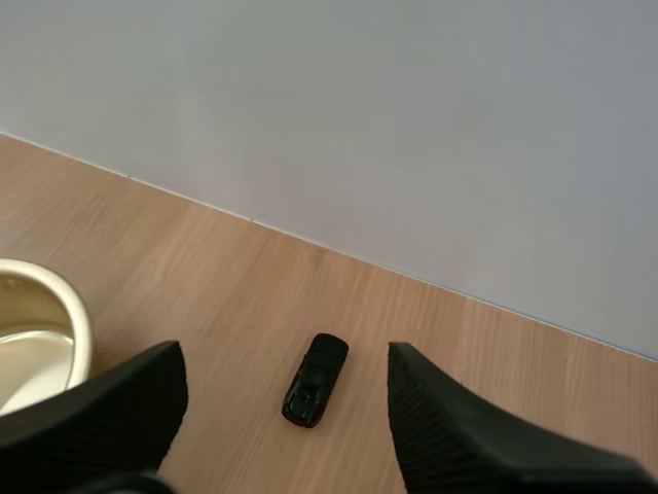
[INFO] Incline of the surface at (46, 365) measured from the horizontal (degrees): 5 degrees
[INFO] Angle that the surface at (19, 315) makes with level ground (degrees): 86 degrees
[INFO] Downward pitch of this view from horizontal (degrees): 54 degrees
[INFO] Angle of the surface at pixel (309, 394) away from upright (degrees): 83 degrees
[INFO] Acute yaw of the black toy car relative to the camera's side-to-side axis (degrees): 66 degrees
